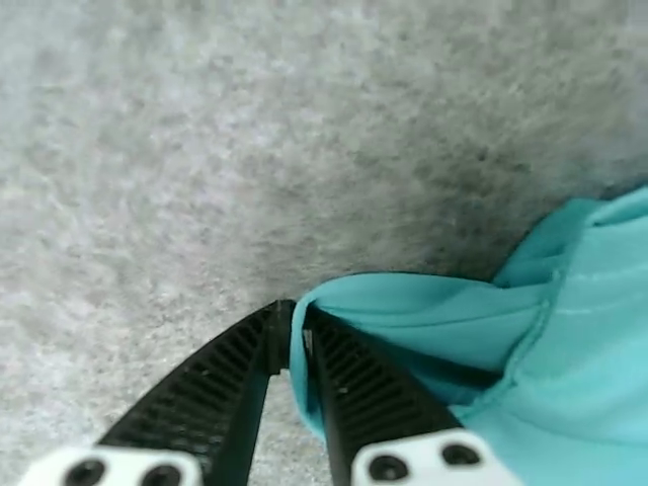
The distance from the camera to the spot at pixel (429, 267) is 11 cm.
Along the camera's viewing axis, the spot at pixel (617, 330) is 10 cm out.
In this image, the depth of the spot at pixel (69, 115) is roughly 9 cm.
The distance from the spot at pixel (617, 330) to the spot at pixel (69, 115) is 13 cm.
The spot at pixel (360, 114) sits 9 cm from the camera.
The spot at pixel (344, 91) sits 9 cm from the camera.
